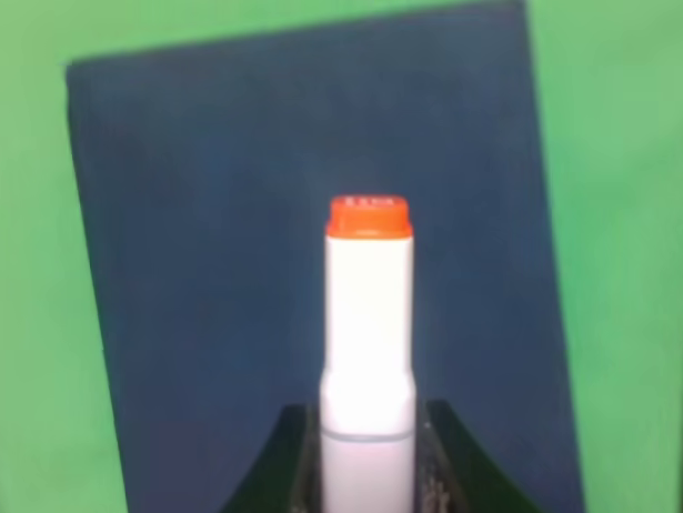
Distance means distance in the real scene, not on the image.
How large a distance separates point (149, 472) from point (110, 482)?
0.03m

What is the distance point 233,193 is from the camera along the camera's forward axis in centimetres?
24.0

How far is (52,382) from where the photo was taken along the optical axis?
265 millimetres

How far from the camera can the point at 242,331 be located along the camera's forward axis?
242 millimetres

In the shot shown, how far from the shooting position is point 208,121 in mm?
240

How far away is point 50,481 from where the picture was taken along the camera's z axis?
0.27m

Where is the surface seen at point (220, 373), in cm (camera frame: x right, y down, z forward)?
(-4.4, 4.2, 24.4)

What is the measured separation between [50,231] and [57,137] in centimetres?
3.6

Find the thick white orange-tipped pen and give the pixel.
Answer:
(367, 317)

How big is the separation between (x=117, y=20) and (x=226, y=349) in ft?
0.42

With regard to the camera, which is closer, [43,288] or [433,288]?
[433,288]

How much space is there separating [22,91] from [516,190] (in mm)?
188

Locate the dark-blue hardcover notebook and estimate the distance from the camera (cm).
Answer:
(206, 217), 24.1 cm

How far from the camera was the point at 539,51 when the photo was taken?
0.813 feet

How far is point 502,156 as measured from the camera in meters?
0.24

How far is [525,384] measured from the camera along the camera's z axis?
24.1 cm

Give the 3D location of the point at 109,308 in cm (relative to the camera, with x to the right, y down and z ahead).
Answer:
(-8.5, 1.9, 24.8)

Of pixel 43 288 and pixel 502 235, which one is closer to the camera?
pixel 502 235
